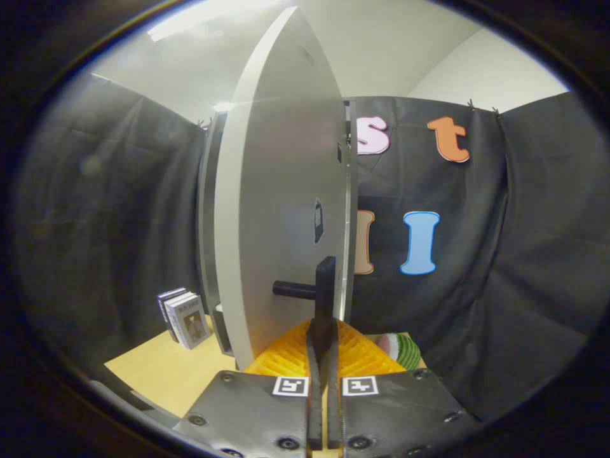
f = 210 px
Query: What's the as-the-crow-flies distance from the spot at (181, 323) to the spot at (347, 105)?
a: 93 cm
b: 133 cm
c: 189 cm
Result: a: 93 cm
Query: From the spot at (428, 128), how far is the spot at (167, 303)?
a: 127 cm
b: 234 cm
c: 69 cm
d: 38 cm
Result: a: 127 cm
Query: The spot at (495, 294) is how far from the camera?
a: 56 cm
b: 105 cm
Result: a: 56 cm
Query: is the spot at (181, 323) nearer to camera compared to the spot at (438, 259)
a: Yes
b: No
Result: a: Yes
